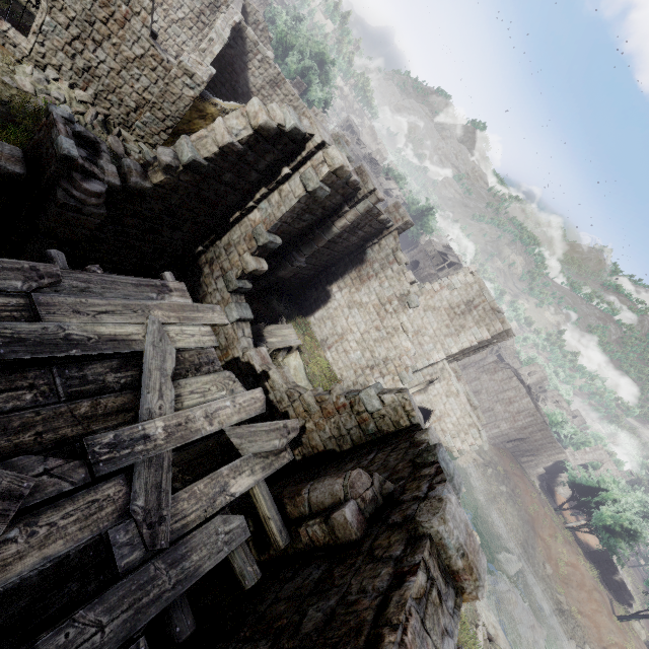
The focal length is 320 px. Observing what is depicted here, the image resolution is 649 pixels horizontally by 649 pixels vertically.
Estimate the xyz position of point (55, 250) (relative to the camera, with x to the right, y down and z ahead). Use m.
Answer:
(-3.11, -0.85, 3.75)

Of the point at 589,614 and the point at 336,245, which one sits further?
the point at 589,614

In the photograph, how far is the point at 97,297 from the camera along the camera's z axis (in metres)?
3.79

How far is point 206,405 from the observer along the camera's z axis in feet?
13.4

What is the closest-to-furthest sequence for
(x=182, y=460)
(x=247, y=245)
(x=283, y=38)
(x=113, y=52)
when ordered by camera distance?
(x=182, y=460) < (x=247, y=245) < (x=113, y=52) < (x=283, y=38)

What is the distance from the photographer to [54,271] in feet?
11.6

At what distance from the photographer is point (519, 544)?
120ft

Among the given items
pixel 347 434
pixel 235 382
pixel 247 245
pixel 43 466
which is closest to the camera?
pixel 43 466

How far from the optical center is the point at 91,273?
3939mm

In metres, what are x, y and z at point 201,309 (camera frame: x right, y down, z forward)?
(-1.93, -0.23, 5.07)

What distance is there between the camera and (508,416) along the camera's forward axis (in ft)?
140

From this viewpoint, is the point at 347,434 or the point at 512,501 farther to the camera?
the point at 512,501

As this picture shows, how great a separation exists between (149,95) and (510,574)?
4760cm

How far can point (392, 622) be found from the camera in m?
2.34

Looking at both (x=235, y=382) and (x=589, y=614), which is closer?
(x=235, y=382)

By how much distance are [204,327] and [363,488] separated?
3.26m

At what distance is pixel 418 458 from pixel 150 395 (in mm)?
4210

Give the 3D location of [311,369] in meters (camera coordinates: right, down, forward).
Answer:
(-0.71, 2.51, 18.06)

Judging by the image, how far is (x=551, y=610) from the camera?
33594 mm

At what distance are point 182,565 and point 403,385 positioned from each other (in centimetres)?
1628

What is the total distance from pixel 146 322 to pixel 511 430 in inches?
1902

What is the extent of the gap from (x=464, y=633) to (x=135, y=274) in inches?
849

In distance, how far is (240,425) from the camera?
4430mm
